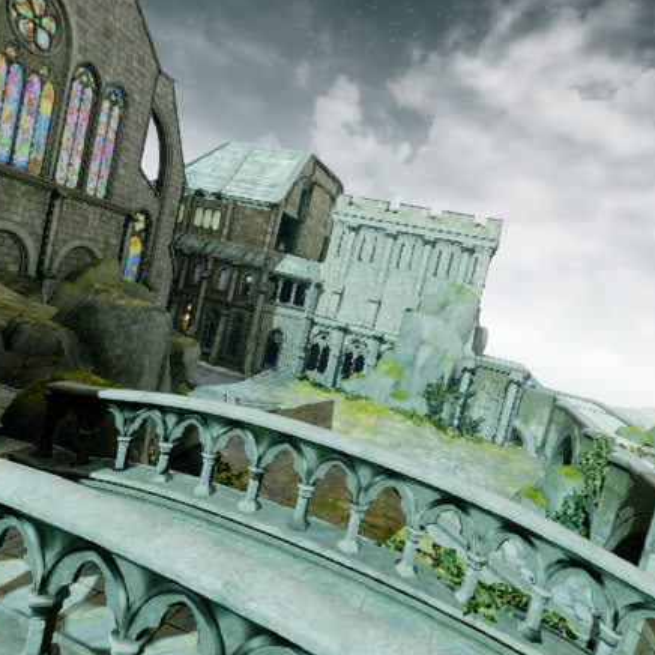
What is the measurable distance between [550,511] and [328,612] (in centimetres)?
2302

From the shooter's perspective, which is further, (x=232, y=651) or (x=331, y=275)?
(x=331, y=275)

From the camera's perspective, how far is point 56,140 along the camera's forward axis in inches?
1001

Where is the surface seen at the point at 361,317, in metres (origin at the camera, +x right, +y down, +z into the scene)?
(2.82, -0.82, 41.21)

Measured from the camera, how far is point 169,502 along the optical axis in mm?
6010

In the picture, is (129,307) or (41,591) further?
(129,307)

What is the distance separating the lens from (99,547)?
2.84 m

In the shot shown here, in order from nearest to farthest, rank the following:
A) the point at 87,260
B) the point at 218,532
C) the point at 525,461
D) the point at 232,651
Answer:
the point at 232,651, the point at 218,532, the point at 87,260, the point at 525,461

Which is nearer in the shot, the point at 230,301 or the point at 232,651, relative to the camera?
the point at 232,651

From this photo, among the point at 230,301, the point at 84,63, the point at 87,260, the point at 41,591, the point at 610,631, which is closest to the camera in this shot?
the point at 41,591

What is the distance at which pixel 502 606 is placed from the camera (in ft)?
17.3

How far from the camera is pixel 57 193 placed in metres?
25.4

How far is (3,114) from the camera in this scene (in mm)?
34064

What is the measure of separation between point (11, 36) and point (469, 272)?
32.4 meters

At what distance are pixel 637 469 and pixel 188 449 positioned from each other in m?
15.5

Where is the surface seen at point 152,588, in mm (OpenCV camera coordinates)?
(-1025, 1521, 2769)

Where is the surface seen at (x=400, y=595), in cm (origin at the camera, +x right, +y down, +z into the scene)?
(77, 285, 511)

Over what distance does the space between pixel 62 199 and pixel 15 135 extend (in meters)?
3.59

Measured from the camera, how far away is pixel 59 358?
1093 centimetres

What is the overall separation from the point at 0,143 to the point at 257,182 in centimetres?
1923

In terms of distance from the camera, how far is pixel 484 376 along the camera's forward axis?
37929 mm

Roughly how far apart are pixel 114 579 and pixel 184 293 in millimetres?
41405

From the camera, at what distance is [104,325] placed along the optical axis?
1198 centimetres
